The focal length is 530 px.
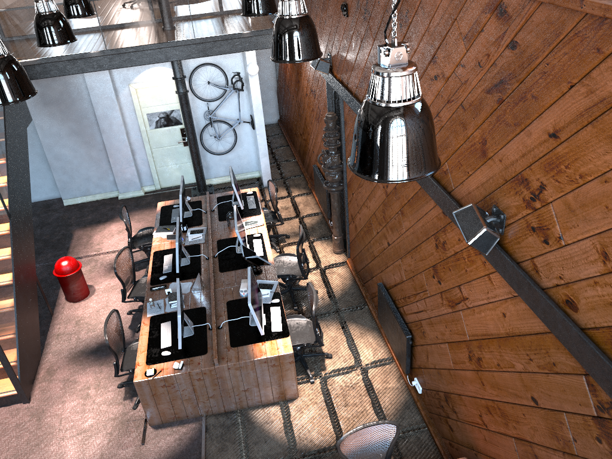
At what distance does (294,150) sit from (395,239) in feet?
21.9

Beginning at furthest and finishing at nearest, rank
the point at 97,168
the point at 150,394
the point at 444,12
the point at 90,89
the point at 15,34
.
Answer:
1. the point at 97,168
2. the point at 90,89
3. the point at 15,34
4. the point at 150,394
5. the point at 444,12

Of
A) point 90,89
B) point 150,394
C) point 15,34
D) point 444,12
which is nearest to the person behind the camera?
point 444,12

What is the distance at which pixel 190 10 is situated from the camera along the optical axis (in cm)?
823

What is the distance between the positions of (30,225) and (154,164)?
360 centimetres

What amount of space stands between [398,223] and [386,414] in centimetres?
216

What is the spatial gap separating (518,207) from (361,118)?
1.40 metres

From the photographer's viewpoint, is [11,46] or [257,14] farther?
[11,46]

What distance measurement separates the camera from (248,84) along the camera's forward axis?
9976mm

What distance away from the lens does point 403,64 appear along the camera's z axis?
2315mm

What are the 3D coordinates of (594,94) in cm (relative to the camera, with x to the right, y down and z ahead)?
(134, -63, 245)

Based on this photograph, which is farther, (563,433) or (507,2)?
(563,433)

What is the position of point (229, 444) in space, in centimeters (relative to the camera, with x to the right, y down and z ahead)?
(-83, 234, 578)

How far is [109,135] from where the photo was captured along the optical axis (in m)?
10.3

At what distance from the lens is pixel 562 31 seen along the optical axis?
2.59 meters

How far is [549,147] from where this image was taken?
2.86 metres

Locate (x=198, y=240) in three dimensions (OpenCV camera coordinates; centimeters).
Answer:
(-161, 17, 796)

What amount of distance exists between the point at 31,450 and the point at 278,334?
302 centimetres

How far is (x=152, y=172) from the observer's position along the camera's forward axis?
1098 centimetres

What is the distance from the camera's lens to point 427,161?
7.98ft

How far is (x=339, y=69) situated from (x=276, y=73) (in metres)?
6.67

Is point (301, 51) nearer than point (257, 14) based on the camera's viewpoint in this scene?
Yes

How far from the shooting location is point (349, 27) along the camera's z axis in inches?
242
